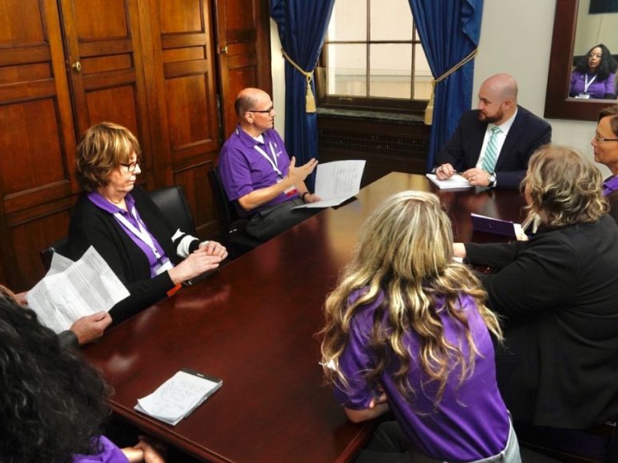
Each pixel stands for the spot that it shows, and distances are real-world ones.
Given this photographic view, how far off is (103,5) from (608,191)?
2.70 m

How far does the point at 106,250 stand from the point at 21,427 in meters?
1.20

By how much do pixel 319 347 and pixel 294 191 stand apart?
177 centimetres

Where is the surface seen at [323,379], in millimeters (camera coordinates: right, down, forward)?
(34, 363, 1377)

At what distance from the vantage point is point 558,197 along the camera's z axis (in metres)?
1.59

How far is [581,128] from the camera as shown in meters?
3.52

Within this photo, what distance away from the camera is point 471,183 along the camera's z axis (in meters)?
2.90

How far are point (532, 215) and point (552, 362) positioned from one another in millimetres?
441

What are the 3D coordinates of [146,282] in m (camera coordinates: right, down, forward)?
(-0.55, 0.17, 1.89)

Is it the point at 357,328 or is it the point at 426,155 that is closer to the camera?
the point at 357,328

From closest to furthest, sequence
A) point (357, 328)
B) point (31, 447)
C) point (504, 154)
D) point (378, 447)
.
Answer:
point (31, 447)
point (357, 328)
point (378, 447)
point (504, 154)

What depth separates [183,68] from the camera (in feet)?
12.0

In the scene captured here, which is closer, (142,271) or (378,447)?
(378,447)

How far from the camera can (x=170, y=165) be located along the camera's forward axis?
3.68m

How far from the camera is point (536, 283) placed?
1.59m

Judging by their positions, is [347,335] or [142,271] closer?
[347,335]

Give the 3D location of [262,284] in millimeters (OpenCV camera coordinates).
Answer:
(-154, 175, 1864)

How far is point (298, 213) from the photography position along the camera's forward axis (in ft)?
9.67

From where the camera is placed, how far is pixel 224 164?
2.94 meters

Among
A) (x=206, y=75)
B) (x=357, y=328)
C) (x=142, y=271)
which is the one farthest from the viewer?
(x=206, y=75)

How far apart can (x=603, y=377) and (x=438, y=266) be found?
843 mm

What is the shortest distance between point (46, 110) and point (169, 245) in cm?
124

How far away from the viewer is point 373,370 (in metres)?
1.17
